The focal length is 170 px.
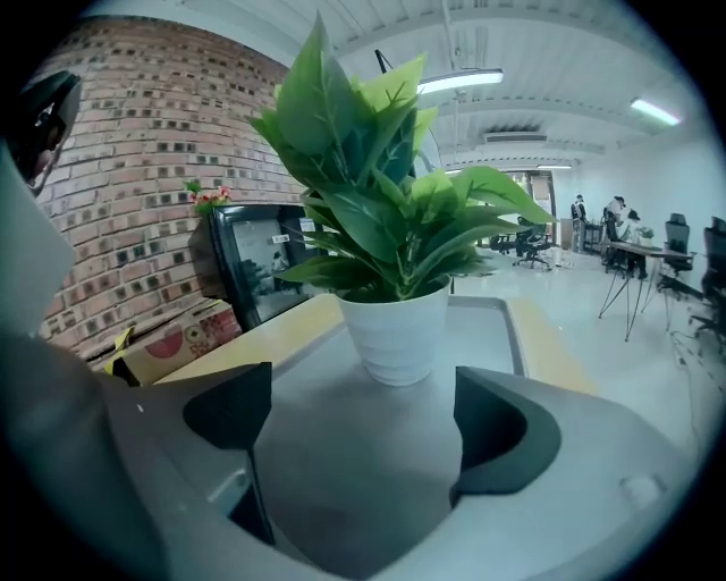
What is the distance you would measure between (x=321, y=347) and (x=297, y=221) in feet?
1.45

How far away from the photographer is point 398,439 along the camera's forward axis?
10.1 cm

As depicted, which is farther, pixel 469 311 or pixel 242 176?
pixel 242 176

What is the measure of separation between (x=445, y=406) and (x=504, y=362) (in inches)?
3.45

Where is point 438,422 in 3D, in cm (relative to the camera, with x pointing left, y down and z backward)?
(-6.1, 11.1, -10.7)

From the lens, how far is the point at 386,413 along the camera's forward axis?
12.6cm

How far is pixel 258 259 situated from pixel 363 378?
0.41 m

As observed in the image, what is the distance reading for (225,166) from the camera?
584 mm

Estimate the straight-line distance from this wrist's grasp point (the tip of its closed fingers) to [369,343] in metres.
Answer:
0.04

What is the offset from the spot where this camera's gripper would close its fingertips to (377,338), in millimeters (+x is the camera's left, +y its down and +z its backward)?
(-19, -9, -26)

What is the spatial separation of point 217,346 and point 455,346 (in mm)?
471

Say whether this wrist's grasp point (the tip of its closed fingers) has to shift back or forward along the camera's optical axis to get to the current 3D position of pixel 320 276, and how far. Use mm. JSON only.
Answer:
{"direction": "forward", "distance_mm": 28}

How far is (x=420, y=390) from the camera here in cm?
14.2

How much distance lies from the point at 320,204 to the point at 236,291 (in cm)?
37.2

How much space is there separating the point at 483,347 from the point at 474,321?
0.07 metres

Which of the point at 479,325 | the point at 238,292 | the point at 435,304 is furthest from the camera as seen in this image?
the point at 238,292

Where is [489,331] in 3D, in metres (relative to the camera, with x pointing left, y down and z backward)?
(-0.176, 0.066, -0.199)

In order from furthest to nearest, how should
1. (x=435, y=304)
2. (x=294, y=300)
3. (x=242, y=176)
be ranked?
1. (x=242, y=176)
2. (x=294, y=300)
3. (x=435, y=304)

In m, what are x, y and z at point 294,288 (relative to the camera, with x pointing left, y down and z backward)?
(0.216, 0.015, -0.520)

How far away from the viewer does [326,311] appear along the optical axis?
42.2 cm

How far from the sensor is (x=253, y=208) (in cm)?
39.0

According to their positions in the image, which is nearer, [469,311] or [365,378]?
[365,378]

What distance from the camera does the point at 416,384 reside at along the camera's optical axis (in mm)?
152

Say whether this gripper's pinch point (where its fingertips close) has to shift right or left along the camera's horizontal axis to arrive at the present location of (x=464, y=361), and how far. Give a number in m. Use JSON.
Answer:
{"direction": "right", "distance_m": 0.121}

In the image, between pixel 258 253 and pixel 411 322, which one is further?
pixel 258 253

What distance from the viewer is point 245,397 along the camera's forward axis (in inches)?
2.15

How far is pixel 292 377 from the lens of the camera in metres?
0.19
